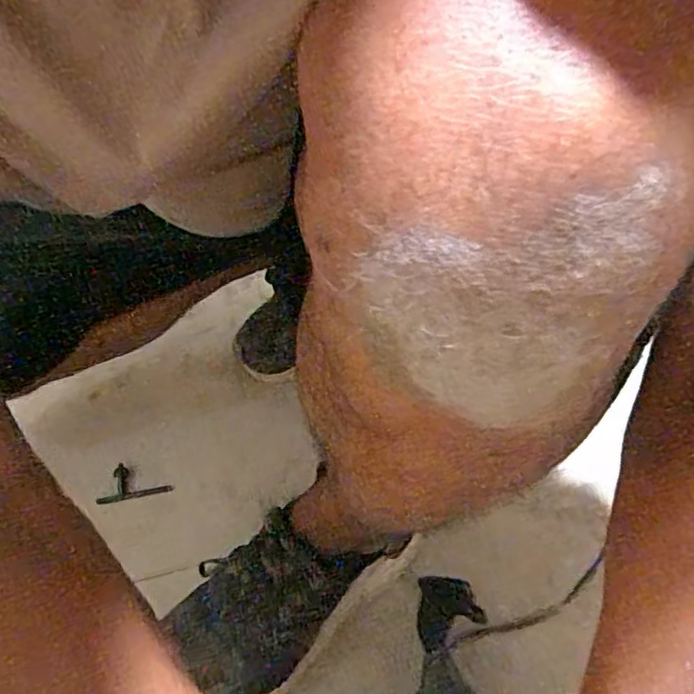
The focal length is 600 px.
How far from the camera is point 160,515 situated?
1.965 ft

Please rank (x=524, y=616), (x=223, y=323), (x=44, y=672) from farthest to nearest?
1. (x=223, y=323)
2. (x=524, y=616)
3. (x=44, y=672)

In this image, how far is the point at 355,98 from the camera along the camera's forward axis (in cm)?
13.9

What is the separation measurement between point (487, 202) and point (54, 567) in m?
0.29

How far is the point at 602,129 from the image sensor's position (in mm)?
124

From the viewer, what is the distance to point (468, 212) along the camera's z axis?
0.13m

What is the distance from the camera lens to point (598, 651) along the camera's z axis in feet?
0.96

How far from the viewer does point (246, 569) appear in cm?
49.2

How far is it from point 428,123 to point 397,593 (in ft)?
1.57

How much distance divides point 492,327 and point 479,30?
6.3 centimetres

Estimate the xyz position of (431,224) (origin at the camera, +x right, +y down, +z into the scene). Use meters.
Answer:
(0.019, -0.027, 0.136)

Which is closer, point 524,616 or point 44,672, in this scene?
point 44,672

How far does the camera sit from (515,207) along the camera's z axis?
0.13 m

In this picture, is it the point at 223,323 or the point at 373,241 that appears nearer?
the point at 373,241

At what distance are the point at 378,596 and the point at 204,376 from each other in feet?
1.05

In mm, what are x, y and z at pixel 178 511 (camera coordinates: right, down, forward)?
(-173, 169, 606)

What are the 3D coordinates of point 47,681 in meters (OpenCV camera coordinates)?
(-0.144, 0.161, 0.279)

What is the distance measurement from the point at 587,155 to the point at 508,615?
0.49 m

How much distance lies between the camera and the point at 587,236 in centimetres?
13.3

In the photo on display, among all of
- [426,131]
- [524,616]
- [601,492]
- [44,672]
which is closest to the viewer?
[426,131]

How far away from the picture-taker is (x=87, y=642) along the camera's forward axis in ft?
0.98

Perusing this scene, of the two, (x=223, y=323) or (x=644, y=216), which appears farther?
(x=223, y=323)
